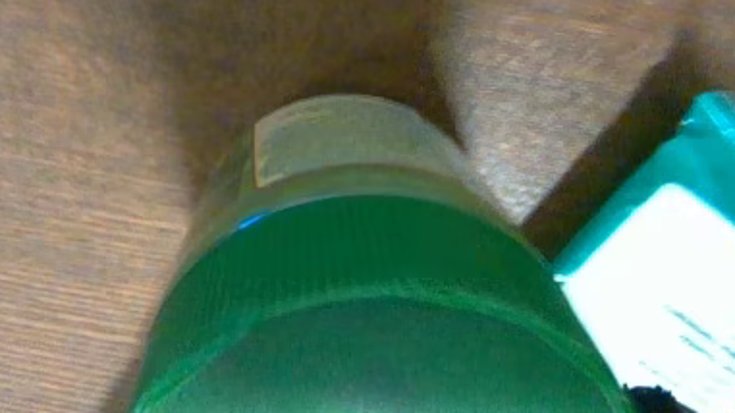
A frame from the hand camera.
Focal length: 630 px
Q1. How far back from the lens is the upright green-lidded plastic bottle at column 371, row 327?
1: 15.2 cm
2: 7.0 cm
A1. 2

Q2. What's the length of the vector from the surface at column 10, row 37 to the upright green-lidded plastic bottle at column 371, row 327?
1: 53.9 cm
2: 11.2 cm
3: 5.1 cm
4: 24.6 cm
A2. 2

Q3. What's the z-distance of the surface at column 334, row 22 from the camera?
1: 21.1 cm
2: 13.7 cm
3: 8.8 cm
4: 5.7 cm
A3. 2

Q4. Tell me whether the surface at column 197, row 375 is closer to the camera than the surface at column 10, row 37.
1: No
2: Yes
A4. 2

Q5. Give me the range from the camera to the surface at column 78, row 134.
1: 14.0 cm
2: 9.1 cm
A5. 1

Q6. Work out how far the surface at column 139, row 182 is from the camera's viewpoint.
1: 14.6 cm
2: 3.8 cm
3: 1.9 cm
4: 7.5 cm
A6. 1

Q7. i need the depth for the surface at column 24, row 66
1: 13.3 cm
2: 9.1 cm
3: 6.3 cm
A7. 1

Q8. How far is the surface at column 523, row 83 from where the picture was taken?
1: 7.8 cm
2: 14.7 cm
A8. 2

